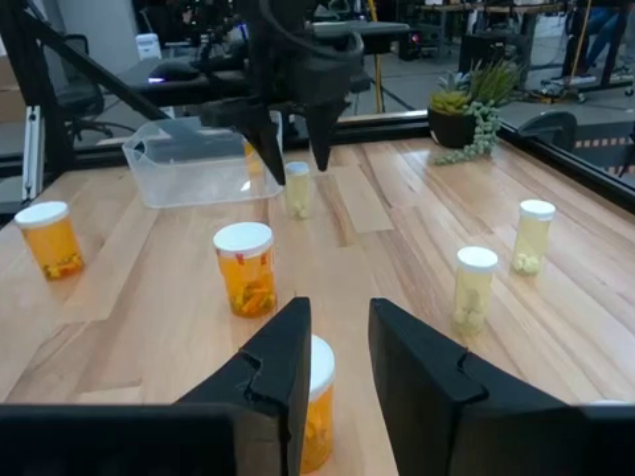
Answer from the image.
Operator: For someone opposite the camera, to bring the white cap located at x=44, y=213 closer to the white-capped amber bottle located at x=537, y=210, should I say move it to your right or left?
Robot: left
Operator: With left and right reversed by mistake, which of the white-capped amber bottle located at x=537, y=210 or the white cap located at x=44, y=213 would be picked as 'the one on the left'?
Robot: the white-capped amber bottle
